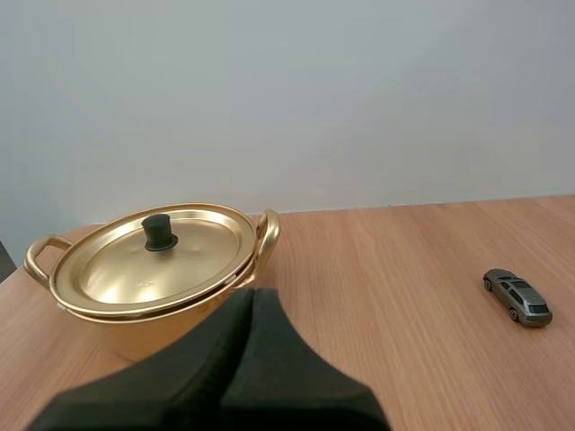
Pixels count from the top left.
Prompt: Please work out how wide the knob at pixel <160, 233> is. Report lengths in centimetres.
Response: roughly 2.0 centimetres

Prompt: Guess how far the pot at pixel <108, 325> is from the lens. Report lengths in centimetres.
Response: roughly 23.6 centimetres

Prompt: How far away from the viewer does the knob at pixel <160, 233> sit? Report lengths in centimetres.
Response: roughly 28.8 centimetres

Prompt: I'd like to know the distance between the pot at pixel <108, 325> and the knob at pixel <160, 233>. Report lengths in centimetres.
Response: roughly 8.1 centimetres

